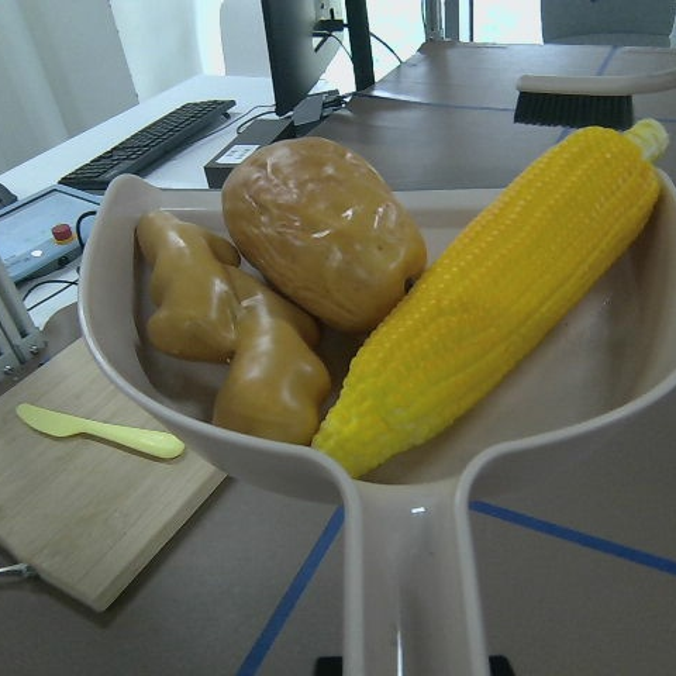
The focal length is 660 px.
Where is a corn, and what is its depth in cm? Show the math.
Position in the image: (528, 257)
Edge pixels: (448, 248), (542, 337)
Size in pixels = √((542 - 448)² + (337 - 248)²) = 129 px
Real size ≈ 4.4 cm
Distance = focal length · real size / size in pixels = 660 · 4.4 / 129 = 22.5 cm
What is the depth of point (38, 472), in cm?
51.3
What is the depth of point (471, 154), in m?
0.959
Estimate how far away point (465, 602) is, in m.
0.130
